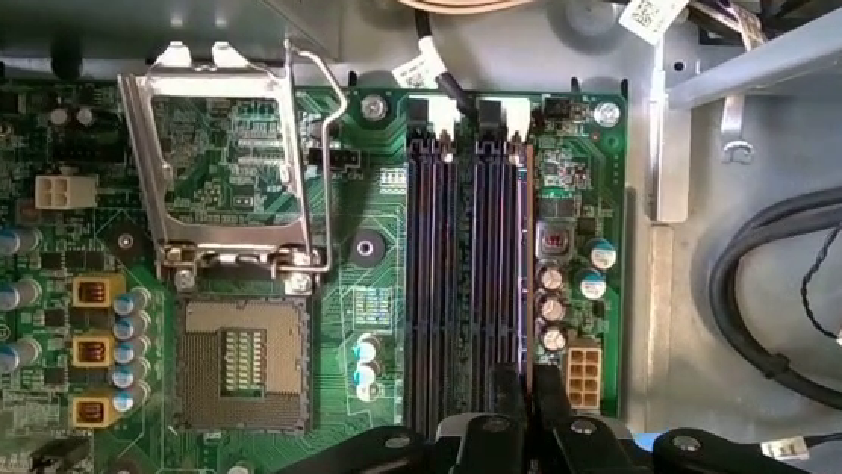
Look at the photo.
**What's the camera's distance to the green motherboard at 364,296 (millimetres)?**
186 mm.

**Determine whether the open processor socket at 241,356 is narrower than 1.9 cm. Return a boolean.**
False

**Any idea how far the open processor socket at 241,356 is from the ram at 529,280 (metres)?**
About 0.093 m, straight-line.

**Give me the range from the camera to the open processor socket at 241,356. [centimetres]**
Its depth is about 18.5 cm.

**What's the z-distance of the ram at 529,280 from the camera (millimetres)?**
The ram at 529,280 sits about 170 mm away.

